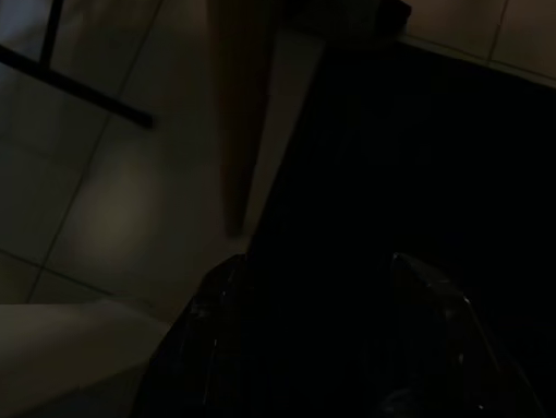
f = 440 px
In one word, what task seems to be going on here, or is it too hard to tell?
Unclear
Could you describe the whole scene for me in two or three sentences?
This is a very dim view looking down at a tiled floor, with a large, nearly black area covering much of the middle and right. A tapered brown wooden leg stands near the top centre, and a thin dark bar shape is at the upper left. Two dark gripper fingers reach in from the bottom, and something pale sits in the lower left corner.
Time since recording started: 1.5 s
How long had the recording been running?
1.5 seconds
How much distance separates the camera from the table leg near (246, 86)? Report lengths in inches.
approximately 12.4 in
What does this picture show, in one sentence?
It shows a dark, downward view of a tiled floor with a wooden leg, a large black area and the dark fingers of a gripper.
